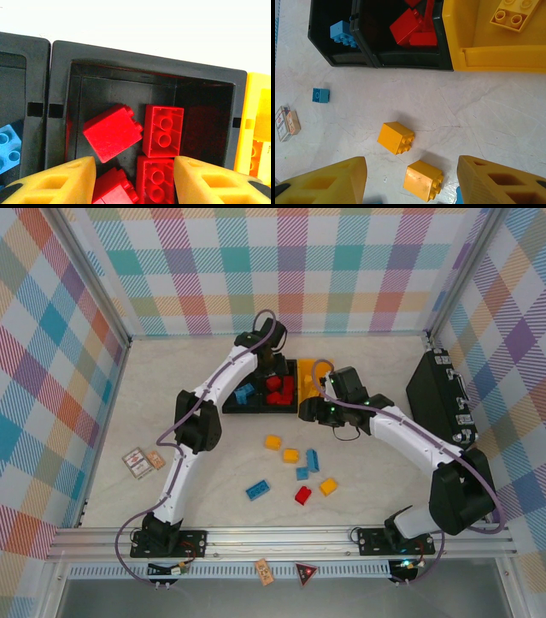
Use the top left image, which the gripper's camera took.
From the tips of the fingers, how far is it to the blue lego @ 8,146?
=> about 0.105 metres
